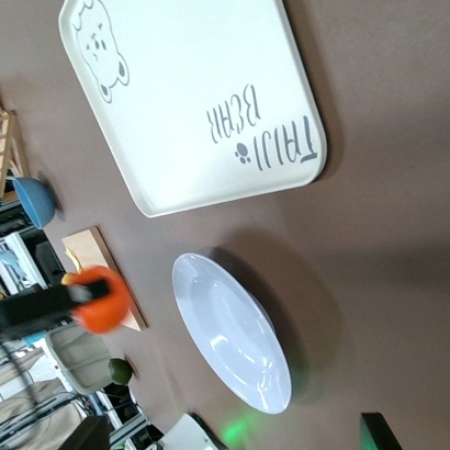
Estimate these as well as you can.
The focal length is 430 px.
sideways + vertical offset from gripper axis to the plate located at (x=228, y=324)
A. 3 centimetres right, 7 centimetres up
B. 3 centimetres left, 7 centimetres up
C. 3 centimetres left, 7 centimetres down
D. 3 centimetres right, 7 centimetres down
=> C
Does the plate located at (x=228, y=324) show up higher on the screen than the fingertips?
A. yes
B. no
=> A
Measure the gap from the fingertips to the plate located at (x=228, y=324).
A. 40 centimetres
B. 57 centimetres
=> A
